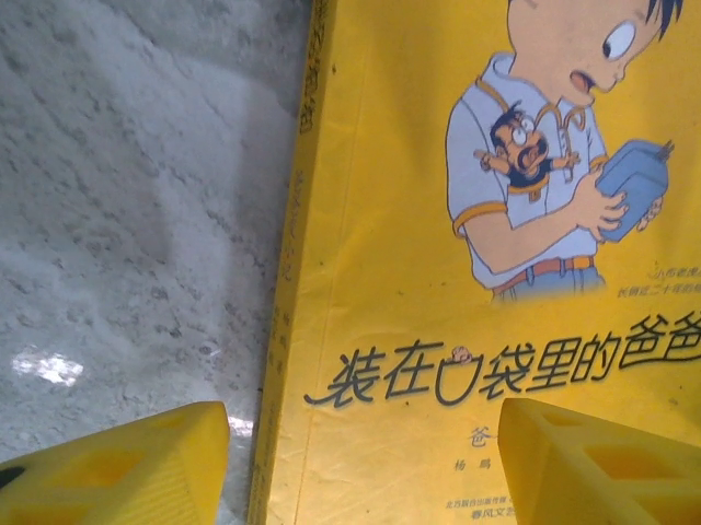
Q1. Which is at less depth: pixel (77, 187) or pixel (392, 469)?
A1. Pixel (77, 187)

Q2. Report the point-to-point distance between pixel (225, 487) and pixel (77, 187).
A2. Approx. 3.3 inches

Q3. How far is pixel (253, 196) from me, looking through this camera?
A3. Approx. 4.0 inches

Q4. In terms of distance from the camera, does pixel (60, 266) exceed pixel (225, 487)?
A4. No

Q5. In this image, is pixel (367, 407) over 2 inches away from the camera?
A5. Yes

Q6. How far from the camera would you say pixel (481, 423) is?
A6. Approx. 4.7 inches

